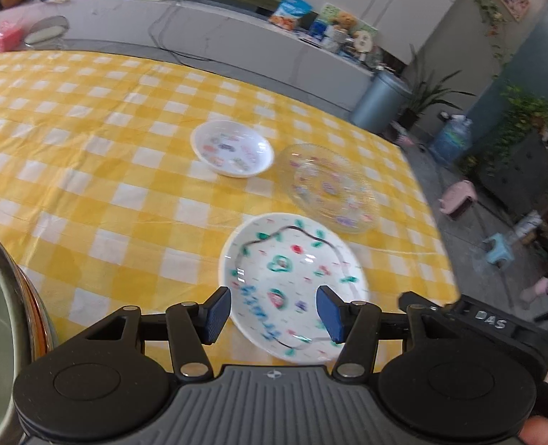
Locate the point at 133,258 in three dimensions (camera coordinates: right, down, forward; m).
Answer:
(-0.113, 0.029, 0.194)

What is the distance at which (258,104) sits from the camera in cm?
40.4

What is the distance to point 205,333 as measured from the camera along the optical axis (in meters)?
0.093

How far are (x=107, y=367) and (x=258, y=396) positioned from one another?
0.040m

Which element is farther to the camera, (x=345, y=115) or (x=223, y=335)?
(x=345, y=115)

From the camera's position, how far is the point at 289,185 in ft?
0.995

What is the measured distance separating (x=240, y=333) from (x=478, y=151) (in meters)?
2.871

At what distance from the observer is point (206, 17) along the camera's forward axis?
113.2 cm

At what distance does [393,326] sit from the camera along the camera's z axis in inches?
3.43

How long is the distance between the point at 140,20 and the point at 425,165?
2.139 m

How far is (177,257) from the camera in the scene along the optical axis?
0.210 metres

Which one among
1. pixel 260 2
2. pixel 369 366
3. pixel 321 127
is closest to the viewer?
pixel 369 366

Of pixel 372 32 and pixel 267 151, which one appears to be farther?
pixel 372 32

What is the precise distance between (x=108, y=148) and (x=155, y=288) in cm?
16.7

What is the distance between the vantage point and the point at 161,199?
235mm

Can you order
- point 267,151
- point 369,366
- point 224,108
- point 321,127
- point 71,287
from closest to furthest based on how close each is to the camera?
point 369,366, point 71,287, point 267,151, point 224,108, point 321,127

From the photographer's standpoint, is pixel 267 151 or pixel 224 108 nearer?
pixel 267 151

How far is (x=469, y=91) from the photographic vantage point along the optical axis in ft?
5.178

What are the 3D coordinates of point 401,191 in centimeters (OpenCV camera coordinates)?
(22.5, -5.6, 43.2)

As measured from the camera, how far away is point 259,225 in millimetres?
249

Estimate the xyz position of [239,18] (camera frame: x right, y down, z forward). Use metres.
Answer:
(-0.195, -1.168, 1.188)

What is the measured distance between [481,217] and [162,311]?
2.427 m

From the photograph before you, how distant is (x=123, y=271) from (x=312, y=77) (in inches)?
63.24
